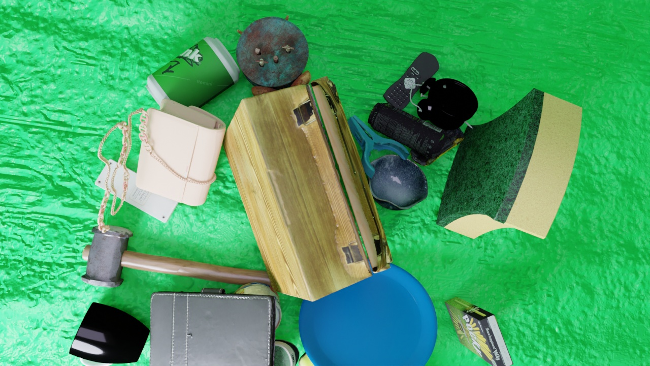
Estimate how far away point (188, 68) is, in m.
0.73
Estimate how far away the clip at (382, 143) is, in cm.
80.1
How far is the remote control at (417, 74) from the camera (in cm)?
85.6
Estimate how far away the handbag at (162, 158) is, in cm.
70.5
